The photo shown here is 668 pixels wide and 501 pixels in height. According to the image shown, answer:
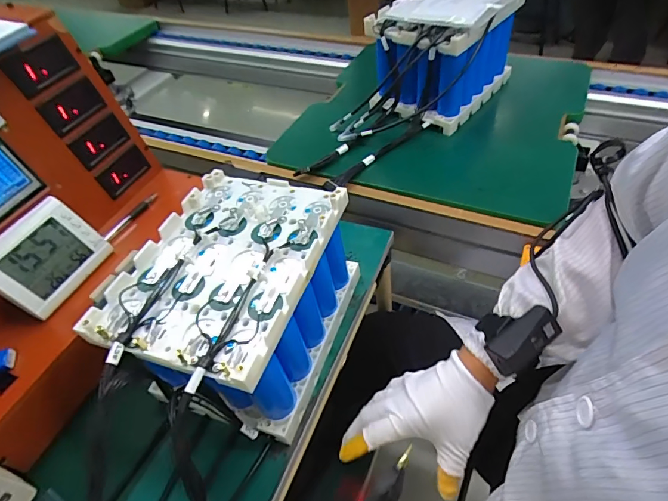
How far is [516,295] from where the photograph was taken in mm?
404

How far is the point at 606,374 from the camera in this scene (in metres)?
0.251

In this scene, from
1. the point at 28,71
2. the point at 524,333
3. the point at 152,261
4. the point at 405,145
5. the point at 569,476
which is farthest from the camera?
the point at 405,145

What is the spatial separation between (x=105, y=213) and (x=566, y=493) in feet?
1.970

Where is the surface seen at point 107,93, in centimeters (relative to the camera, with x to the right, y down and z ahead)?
(-29.3, -20.4, 56.1)

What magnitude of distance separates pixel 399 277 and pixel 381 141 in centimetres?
40.4

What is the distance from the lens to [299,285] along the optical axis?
390mm

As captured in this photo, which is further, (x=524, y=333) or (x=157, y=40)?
(x=157, y=40)

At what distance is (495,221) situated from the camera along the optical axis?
22.78 inches

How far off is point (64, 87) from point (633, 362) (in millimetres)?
627

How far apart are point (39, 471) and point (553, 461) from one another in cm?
51.1

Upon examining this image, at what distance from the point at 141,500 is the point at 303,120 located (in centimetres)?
67.3

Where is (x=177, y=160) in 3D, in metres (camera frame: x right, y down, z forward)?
(-0.294, -0.171, 0.804)

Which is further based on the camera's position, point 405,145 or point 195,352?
point 405,145

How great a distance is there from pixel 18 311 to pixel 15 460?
0.509 ft

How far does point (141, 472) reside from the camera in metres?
0.452

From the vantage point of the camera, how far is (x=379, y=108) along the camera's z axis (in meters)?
0.724

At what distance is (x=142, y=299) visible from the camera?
415 mm

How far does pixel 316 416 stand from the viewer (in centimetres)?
47.7

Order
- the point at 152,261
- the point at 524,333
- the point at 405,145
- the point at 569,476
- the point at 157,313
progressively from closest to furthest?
1. the point at 569,476
2. the point at 524,333
3. the point at 157,313
4. the point at 152,261
5. the point at 405,145

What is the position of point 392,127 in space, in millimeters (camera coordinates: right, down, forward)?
(102, -212, 707)

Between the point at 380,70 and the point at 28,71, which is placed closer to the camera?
the point at 28,71

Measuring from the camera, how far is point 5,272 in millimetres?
461
